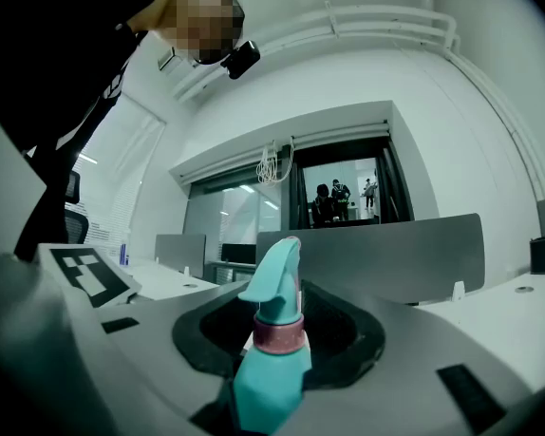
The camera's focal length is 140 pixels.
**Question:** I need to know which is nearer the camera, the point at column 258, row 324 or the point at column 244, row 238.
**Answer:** point at column 258, row 324

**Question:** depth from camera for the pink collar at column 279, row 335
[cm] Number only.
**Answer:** 8

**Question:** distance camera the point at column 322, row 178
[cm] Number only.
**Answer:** 116

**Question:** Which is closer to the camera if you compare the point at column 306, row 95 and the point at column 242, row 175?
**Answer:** point at column 306, row 95

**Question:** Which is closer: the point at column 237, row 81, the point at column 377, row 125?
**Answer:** point at column 377, row 125

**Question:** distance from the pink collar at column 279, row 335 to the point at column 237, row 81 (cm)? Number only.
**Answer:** 227

